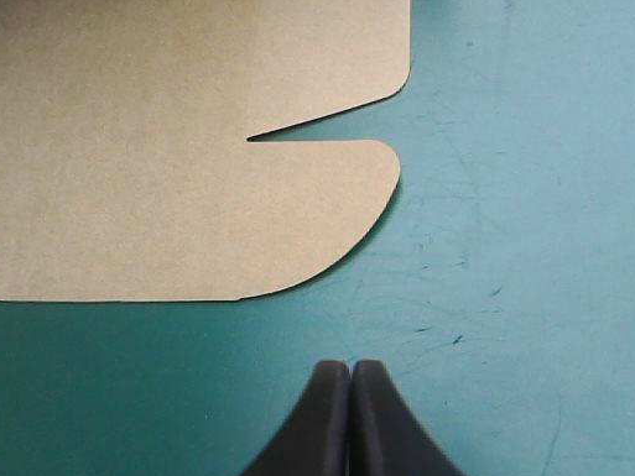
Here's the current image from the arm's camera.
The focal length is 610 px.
<question>How far ahead of the fingertips, in the direction they point, is the teal-green cover at <541, 223>? (Unit: inches)</question>
<answer>Still 8.2 inches.</answer>
<question>Looking at the image, is the flat lid at <134, 137> situated on the gripper's left or right?</question>
<answer>Hmm, left.</answer>
<question>Does the teal-green cover at <541, 223> appear on the left or right relative to the tool tip?</question>
<answer>I'd say right.</answer>
